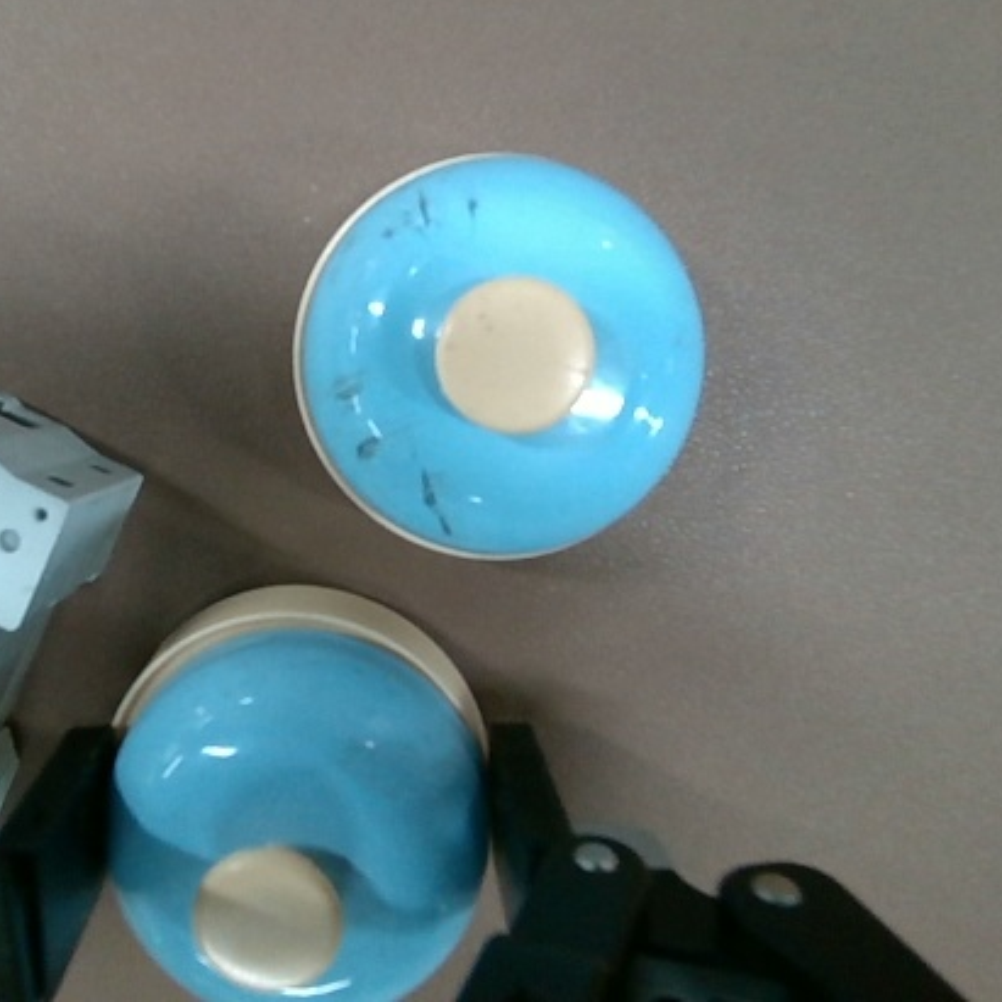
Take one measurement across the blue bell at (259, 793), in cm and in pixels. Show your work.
Actual size ~ 5.5 cm
Edges: (113, 793), (486, 793)
Apparent size = 486 - 113 = 373 px
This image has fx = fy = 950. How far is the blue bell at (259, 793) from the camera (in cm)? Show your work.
Distance from the camera = focal length * actual size / apparent size = 950 * 5.5 / 373 = 14.0 cm
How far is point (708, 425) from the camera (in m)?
0.159
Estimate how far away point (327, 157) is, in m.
0.160
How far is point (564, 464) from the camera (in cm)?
12.3
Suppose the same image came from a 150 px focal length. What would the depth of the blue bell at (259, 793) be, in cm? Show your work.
Distance from the camera = focal length * actual size / apparent size = 150 * 5.5 / 373 = 2.2 cm
